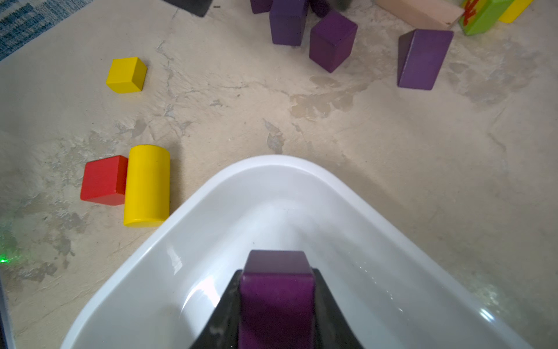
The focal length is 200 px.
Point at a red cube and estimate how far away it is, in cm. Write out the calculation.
Position in the image: (104, 180)
Edge pixels: (83, 177), (126, 181)
Apparent span = √((126 − 83)² + (181 − 177)²) = 43 px
Real span ≈ 3.3 cm
Depth = focal length × real span / apparent span = 200 × 3.3 / 43 = 15.3 cm
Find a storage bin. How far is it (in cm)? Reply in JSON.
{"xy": [272, 160], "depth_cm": 10.1}
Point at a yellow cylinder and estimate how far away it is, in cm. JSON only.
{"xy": [147, 184], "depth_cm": 14.9}
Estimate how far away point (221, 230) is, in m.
0.137
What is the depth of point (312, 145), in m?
0.172
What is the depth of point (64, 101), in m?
0.220
